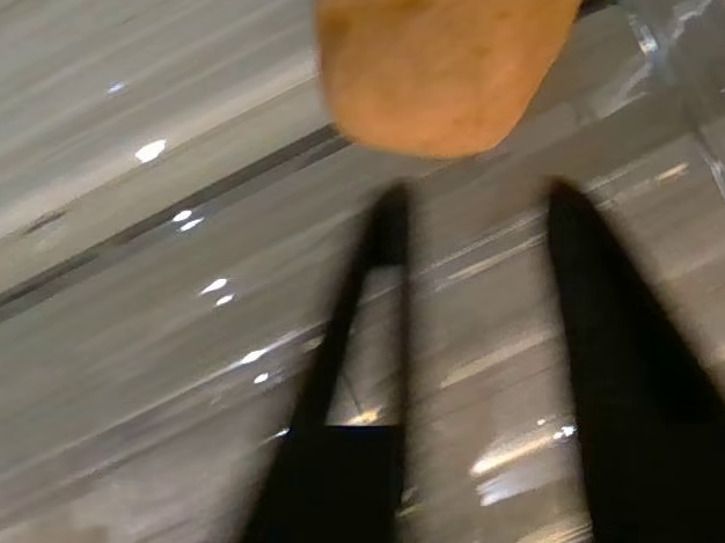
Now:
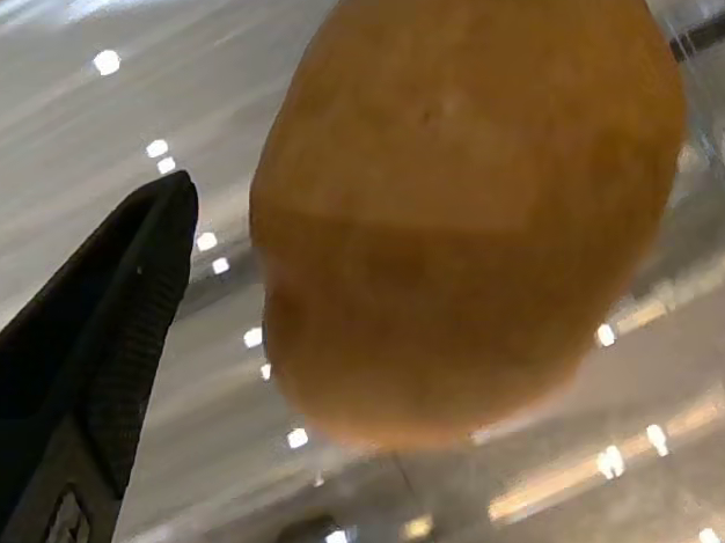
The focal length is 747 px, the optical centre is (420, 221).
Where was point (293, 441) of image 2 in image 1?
hidden
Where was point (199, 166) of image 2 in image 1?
[262, 54]
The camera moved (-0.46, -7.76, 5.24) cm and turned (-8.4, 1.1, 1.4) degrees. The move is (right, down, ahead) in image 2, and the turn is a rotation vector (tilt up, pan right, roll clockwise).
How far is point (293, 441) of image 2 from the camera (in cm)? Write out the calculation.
Match in image 1: hidden, so can't triangulate
Depth by eye ≈ 21.2 cm
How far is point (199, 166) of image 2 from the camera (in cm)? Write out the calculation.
Match in image 1: (262, 54)
Lens distortion: small
Without the rotation = (262, 54) rotated by (8.4, -1.1, -1.4) degrees = (234, -62)
Parallax in y = -62 - 166 = -228 px
Pixels from centre = -62 - 221 = -283 px
Depth = (focal length × move down - pixels from centre × move ahead) / parallax = (747 × (-7.76) - (-283) × 5.24) / (-228) = (-5796.72 - (-1482.92)) / (-228) = -4313.8 / (-228) = 18.9 cm
